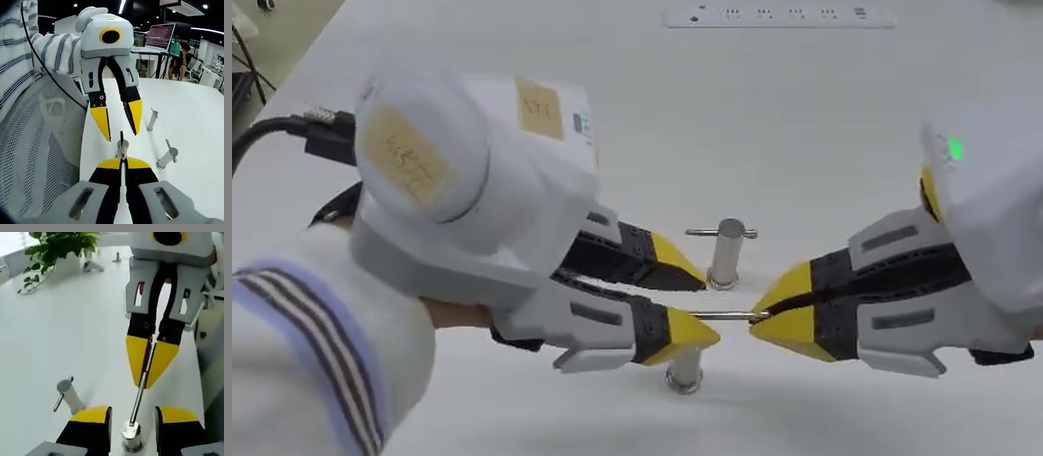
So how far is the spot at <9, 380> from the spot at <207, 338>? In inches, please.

15.8 inches

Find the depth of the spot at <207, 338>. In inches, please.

11.0 inches

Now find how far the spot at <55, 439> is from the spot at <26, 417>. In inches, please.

2.6 inches

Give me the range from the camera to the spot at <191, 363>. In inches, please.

10.5 inches

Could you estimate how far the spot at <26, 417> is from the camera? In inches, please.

8.6 inches

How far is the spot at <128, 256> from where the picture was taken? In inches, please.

42.3 inches

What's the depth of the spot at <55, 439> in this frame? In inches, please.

7.5 inches

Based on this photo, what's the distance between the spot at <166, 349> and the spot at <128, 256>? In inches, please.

44.9 inches

